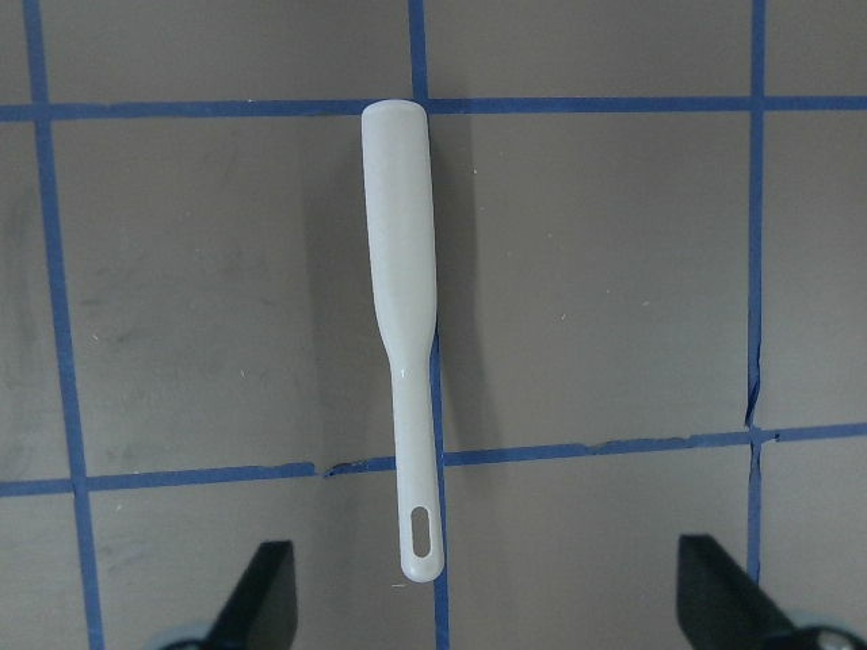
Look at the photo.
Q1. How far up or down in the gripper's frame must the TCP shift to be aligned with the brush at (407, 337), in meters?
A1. up: 0.031 meters

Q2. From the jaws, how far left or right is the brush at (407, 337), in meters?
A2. left: 0.030 meters

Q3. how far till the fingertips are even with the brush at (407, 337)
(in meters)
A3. roughly 0.215 meters

